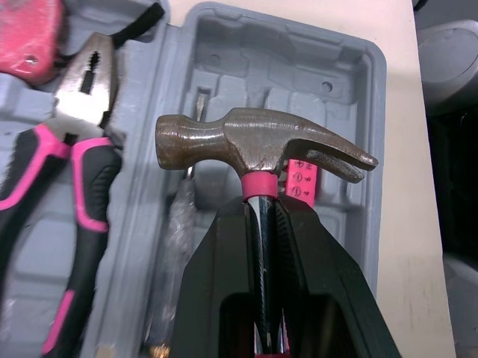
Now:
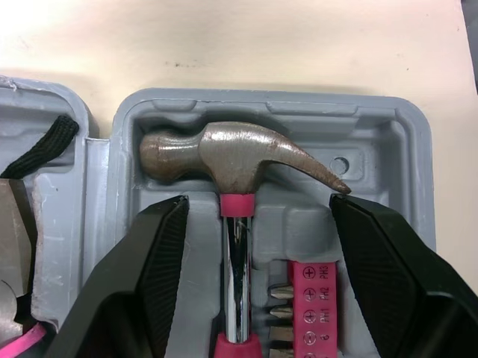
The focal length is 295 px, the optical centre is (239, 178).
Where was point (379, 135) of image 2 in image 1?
[353, 68]
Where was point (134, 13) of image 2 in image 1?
out of view
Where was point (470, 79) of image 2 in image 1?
[409, 51]
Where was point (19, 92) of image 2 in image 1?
out of view
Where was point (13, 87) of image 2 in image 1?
out of view
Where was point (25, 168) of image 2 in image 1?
[118, 37]
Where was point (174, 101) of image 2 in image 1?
[229, 13]
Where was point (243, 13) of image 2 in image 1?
out of view
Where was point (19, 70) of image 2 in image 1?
out of view
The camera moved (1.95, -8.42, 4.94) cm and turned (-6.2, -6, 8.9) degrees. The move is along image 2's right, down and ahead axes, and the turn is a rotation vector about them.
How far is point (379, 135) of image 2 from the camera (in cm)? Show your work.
Same point in image 1: (353, 68)
Lens distortion: small
With the camera's turn undone = (353, 68) rotated by (6.2, 6, -8.9) degrees = (374, 3)
Shift in y = 3 - 135 = -132 px
Pixels from centre = 3 - 178 = -175 px
Depth = (focal length * move down - pixels from centre * move ahead) / shift = (295 * (-8.42) - (-175) * 4.94) / (-132) = (-2483.9 - (-864.5)) / (-132) = -1619.4 / (-132) = 12.3 cm
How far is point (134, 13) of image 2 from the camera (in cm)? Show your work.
Same point in image 1: out of view, so can't triangulate
Estimated depth: about 13.1 cm
